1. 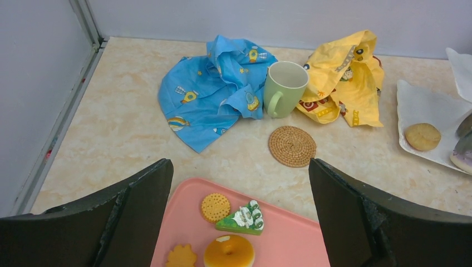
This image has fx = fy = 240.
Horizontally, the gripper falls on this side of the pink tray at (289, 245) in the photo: left
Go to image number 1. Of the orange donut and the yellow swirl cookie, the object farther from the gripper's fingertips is the yellow swirl cookie.
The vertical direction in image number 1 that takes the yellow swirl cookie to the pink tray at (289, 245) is down.
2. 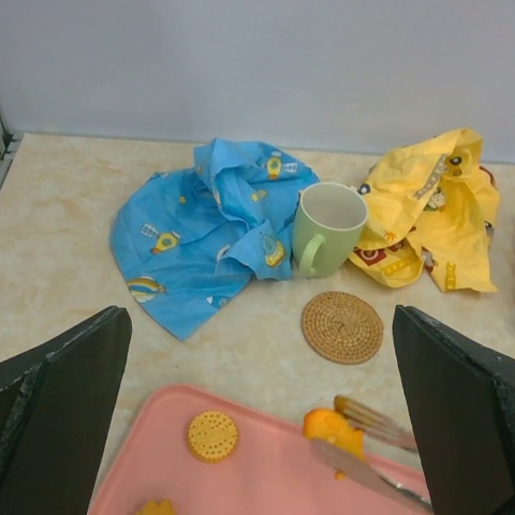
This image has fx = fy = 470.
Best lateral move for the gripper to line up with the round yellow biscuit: left.
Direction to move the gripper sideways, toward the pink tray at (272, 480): right.
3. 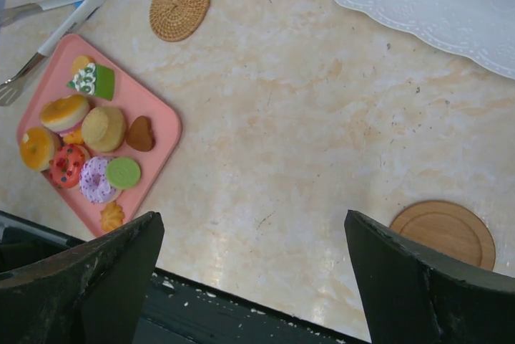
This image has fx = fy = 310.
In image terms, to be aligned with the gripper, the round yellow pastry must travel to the right.
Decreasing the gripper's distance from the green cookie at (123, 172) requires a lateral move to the left.
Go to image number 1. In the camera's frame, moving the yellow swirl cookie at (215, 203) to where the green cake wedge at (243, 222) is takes 5 cm right, 2 cm down and 4 cm back.
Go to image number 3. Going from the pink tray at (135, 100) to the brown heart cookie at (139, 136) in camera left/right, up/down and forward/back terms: 2 cm right, 5 cm down and 2 cm back.
